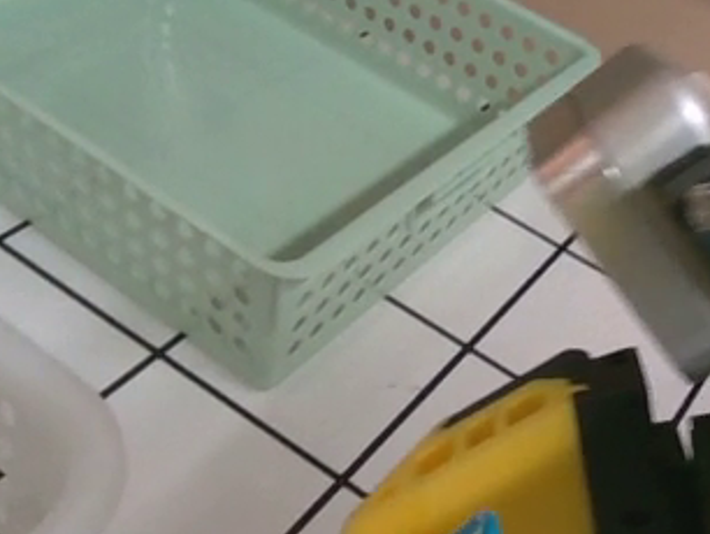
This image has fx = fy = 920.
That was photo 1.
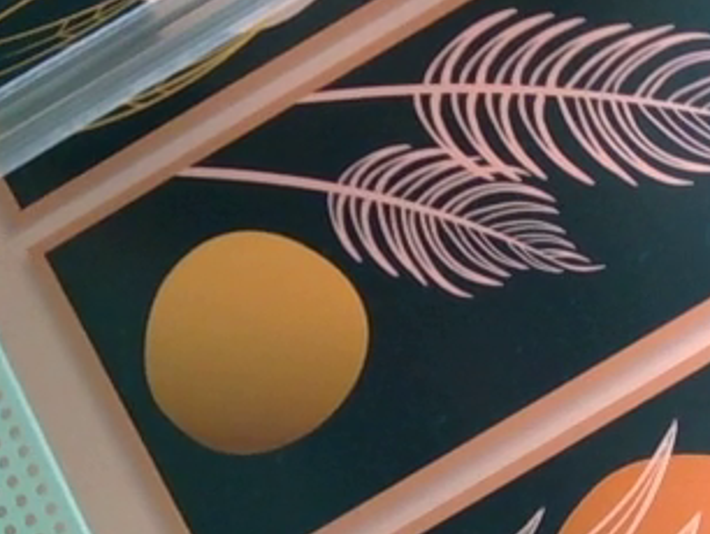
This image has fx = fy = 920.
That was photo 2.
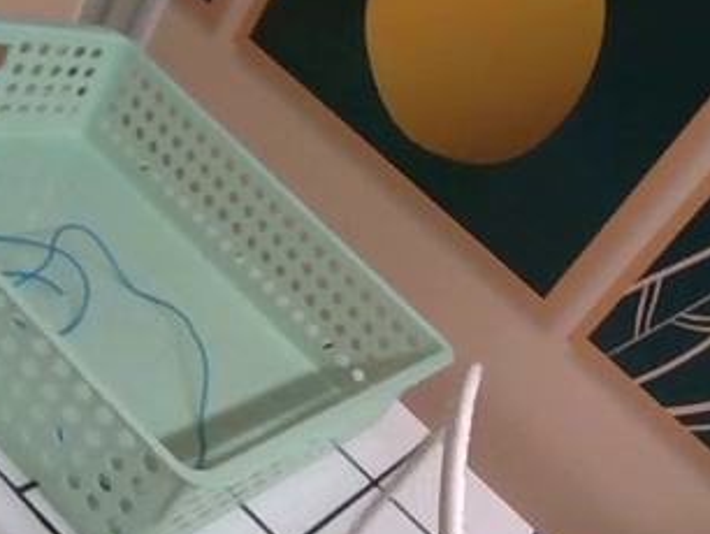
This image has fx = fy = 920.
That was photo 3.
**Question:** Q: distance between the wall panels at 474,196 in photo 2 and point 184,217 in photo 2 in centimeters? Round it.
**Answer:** 24

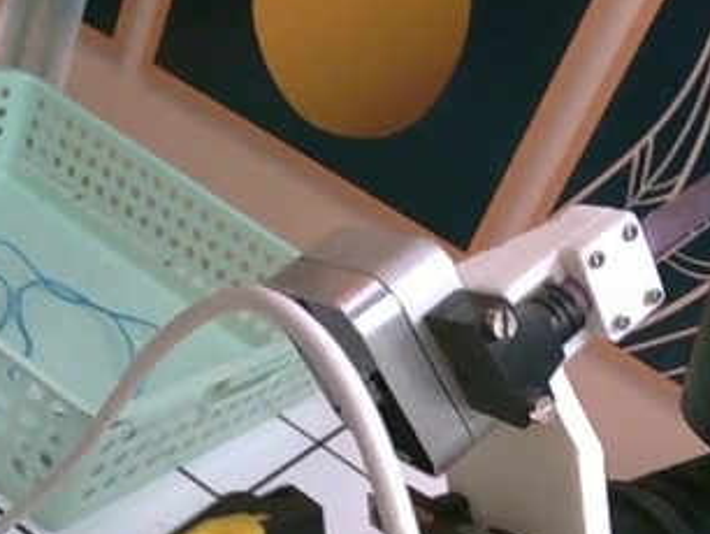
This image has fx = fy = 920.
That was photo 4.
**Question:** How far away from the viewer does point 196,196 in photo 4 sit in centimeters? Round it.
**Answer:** 67

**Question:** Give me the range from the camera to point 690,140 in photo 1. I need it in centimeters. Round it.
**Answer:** 11

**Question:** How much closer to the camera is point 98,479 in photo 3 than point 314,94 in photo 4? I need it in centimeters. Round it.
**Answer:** 32

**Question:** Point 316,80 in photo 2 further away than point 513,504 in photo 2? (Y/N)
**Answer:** Y

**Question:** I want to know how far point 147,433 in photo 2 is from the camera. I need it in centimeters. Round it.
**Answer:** 73

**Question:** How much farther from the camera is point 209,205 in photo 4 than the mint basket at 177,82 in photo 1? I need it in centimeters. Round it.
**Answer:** 11

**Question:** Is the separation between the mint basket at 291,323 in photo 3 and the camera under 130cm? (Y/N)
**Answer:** Y

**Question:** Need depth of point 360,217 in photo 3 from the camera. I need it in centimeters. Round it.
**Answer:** 73

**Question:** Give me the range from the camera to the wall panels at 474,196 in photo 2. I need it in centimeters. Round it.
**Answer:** 73

